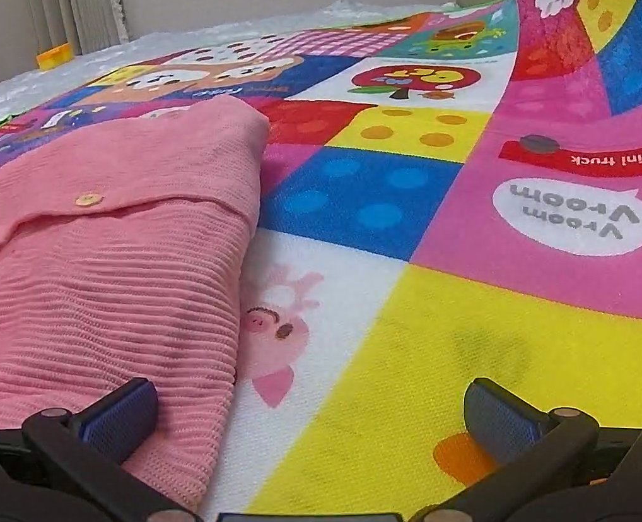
Find the real distance, not the image one, between the surface at column 93, row 111 and the surface at column 166, row 5. Give it in m. -> around 1.952 meters
Depth to the surface at column 367, row 87, please. Give it in m. -> around 0.430 meters
I need the actual distance from the surface at column 412, row 412 to the surface at column 504, row 438, not the on-screen one. Give it in m. -> around 0.041 meters
